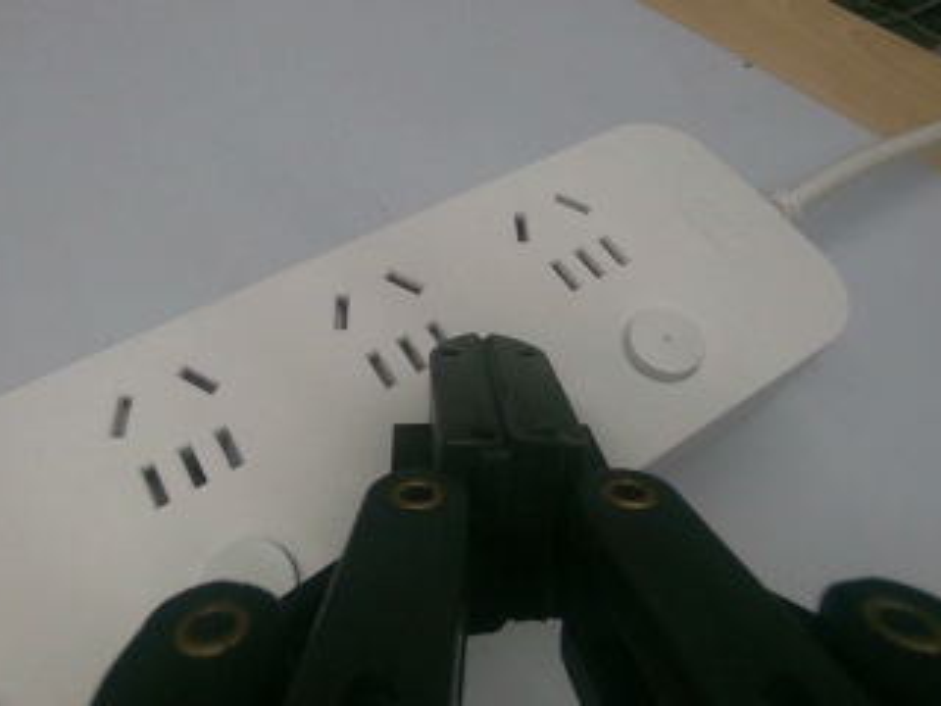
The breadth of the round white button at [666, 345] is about 0.6 inches.
